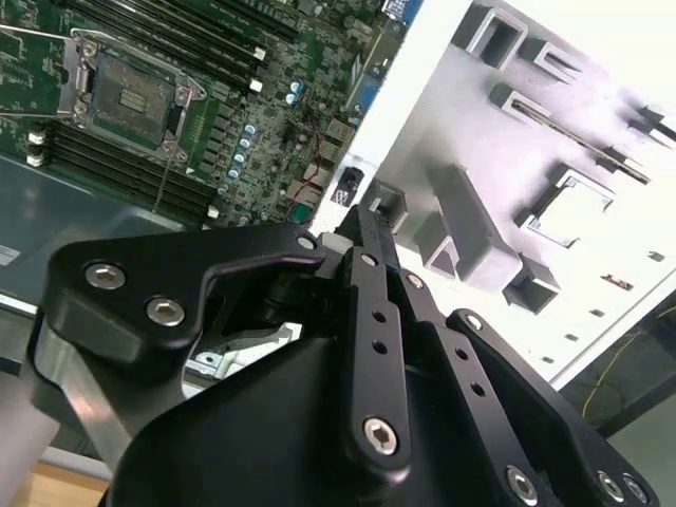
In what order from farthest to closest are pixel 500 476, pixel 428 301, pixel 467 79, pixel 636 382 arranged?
pixel 636 382, pixel 467 79, pixel 428 301, pixel 500 476

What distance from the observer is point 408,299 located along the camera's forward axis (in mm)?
113

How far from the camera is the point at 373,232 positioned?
146mm

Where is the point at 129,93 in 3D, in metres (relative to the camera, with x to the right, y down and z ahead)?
(-0.160, -0.122, 0.320)

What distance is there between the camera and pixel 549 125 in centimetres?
33.3

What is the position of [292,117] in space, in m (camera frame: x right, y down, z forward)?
(-0.035, -0.105, 0.328)

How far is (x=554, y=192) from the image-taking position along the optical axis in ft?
1.172

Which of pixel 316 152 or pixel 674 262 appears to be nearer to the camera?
pixel 316 152

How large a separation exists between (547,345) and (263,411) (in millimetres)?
483

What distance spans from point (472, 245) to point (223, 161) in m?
0.213

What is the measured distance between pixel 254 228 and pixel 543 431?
0.082 m

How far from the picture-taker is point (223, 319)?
9.7cm

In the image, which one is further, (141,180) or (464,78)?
(141,180)

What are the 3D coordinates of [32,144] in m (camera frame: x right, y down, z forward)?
(-0.243, -0.086, 0.330)

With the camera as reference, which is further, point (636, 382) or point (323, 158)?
point (636, 382)

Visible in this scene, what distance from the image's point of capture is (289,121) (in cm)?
33.0

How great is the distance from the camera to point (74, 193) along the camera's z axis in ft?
1.156

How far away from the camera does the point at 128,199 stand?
37.0 cm

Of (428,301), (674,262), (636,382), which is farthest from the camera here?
(636,382)

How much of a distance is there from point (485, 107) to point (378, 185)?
104 mm

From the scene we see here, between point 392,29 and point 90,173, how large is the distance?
29.1 centimetres

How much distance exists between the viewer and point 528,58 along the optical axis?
29.8 cm

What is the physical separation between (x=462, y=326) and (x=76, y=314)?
9.0cm
